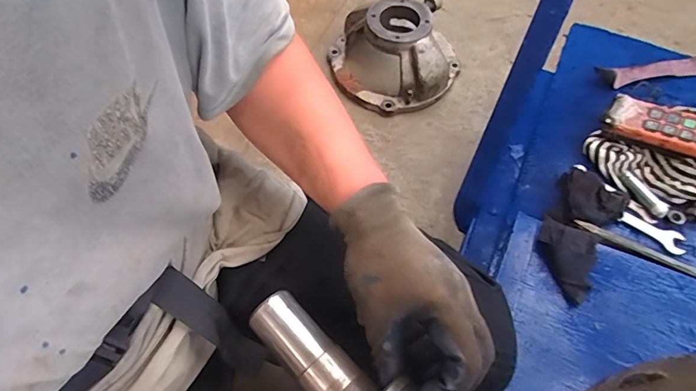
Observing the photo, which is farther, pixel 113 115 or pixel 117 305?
pixel 117 305

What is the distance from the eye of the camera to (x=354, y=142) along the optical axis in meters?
0.377

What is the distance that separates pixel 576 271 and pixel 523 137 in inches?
10.20

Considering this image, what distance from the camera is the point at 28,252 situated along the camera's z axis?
8.62 inches

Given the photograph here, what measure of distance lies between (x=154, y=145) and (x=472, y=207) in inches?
21.90

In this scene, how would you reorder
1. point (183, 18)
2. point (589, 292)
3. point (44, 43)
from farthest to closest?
point (589, 292) → point (183, 18) → point (44, 43)

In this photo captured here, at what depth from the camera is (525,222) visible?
670 millimetres

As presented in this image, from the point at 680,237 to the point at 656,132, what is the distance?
172 millimetres

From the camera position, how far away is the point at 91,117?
0.220m

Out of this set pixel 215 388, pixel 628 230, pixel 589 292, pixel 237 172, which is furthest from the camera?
pixel 628 230

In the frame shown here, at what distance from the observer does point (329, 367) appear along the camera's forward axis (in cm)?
34.7

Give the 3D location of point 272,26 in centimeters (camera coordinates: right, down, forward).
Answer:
(-6.6, -14.7, 37.3)

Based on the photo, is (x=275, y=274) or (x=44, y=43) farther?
(x=275, y=274)

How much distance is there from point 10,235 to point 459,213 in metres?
0.620

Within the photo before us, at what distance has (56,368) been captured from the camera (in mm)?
269

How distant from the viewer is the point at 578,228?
66.2 centimetres

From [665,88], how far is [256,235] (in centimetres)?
83.9

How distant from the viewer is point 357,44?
110.4 cm

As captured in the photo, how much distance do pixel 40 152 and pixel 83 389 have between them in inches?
8.46

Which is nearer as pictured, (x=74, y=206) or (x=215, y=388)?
(x=74, y=206)

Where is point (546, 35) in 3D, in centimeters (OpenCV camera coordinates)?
(27.8, -22.5, 60.5)

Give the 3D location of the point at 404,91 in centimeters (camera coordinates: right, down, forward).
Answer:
(13.6, -25.2, 103.7)

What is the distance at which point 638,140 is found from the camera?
72.1cm
